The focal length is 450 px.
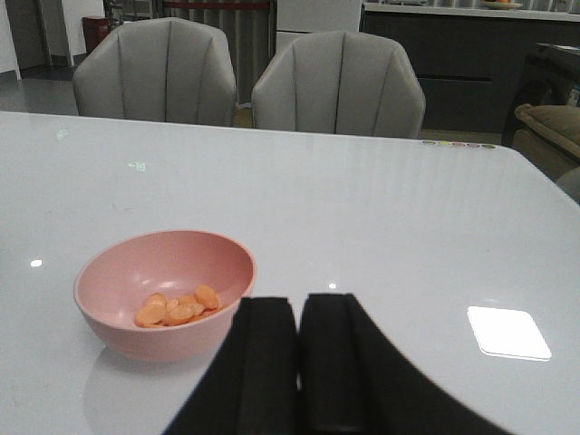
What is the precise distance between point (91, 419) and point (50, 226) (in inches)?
11.55

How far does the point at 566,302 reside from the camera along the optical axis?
17.10 inches

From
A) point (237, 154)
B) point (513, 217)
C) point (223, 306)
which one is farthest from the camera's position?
point (237, 154)

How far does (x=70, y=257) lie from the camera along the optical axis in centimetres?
46.3

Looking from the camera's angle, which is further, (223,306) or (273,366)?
(223,306)

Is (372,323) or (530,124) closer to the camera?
(372,323)

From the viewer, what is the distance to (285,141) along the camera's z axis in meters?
0.852

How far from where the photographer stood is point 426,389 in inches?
3.00

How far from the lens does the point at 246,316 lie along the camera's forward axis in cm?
10.6

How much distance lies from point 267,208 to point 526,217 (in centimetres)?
34.4

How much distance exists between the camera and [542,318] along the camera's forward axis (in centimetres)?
41.1

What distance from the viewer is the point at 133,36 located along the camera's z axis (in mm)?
1361

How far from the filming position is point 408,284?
17.67 inches

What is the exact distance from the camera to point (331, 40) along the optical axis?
4.292ft

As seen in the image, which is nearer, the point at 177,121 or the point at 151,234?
the point at 151,234

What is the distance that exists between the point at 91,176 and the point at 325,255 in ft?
1.266

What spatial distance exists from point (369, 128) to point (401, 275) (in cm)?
89.9

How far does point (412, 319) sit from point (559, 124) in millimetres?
1287

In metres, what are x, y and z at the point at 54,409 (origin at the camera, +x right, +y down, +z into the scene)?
(-0.155, 0.135, 0.300)

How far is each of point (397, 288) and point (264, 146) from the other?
17.74 inches

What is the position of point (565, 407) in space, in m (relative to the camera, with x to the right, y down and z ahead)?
(0.199, 0.143, 0.321)

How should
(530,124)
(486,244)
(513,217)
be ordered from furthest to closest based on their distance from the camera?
(530,124)
(513,217)
(486,244)

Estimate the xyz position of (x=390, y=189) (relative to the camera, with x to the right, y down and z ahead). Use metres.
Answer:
(0.152, -0.026, 0.664)
